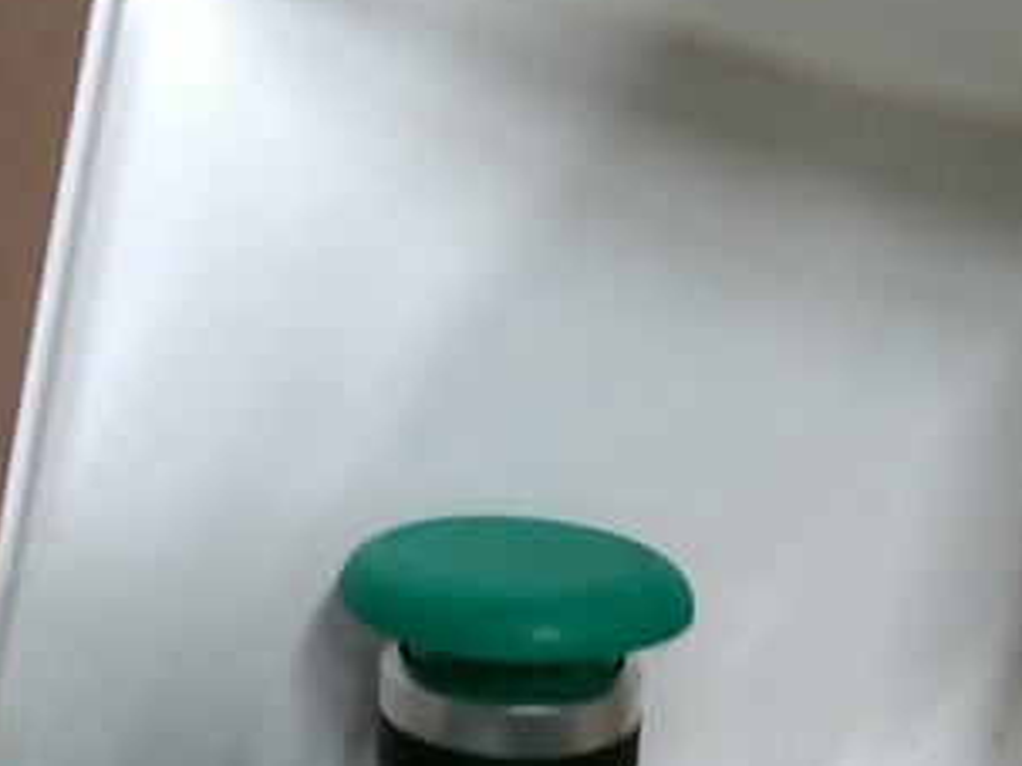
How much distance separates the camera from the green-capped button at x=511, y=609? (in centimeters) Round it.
13
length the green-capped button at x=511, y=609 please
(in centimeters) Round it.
4
